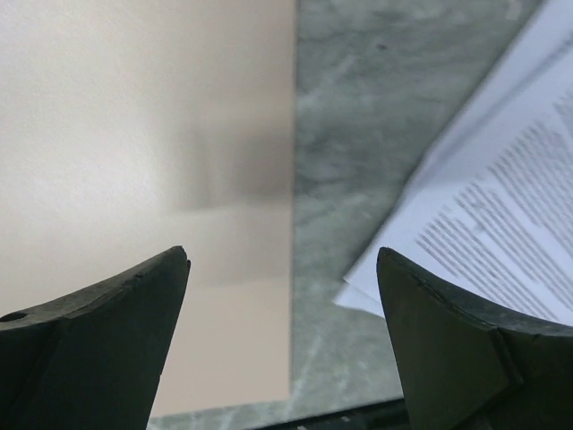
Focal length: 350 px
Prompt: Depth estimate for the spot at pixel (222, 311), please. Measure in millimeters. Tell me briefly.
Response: 223 mm.

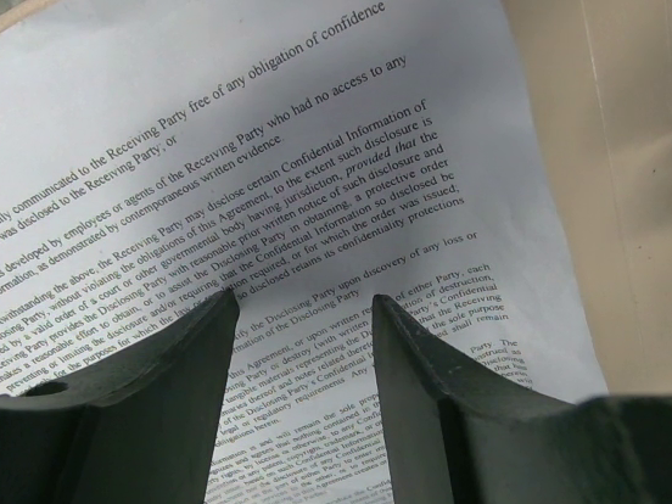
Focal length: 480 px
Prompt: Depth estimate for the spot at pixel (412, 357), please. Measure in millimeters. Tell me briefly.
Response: 93 mm.

